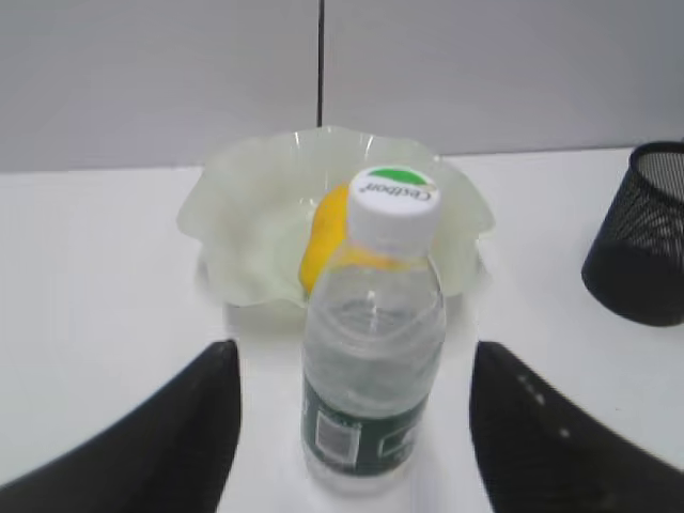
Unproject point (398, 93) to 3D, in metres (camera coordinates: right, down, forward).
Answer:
(0.050, -0.129, 0.470)

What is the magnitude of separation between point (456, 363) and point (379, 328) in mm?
152

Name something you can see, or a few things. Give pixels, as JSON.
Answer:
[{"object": "water bottle", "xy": [374, 332]}]

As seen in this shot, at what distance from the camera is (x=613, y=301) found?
36.4 centimetres

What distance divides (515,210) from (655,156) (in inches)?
4.67

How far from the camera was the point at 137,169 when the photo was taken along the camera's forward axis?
18.79 inches

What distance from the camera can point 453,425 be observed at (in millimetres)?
298

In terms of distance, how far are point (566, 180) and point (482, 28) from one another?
0.159 m

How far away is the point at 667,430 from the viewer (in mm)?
301

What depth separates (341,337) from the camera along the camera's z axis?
199mm

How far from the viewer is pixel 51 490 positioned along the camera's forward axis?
0.065m

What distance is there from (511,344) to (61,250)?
0.327m

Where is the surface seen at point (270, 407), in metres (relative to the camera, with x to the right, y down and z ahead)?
(-0.041, 0.097, 0.301)

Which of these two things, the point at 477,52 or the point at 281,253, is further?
the point at 477,52

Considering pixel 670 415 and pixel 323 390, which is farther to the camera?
pixel 670 415

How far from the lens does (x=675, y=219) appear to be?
31.0cm

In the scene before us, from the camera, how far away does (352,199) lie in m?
0.177

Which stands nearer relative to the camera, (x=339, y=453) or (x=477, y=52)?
(x=339, y=453)
